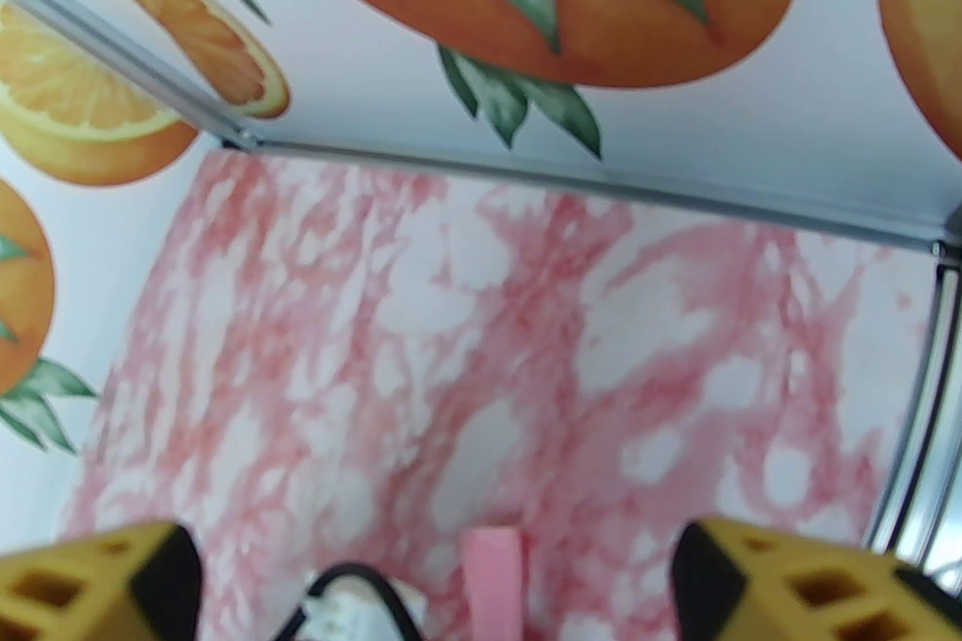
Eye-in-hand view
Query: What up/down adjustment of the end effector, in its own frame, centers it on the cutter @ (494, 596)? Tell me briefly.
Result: 23.1 cm down.
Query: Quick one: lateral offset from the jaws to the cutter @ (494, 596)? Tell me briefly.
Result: Just about 3.0 cm to the right.
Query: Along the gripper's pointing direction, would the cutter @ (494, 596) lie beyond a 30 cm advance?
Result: No
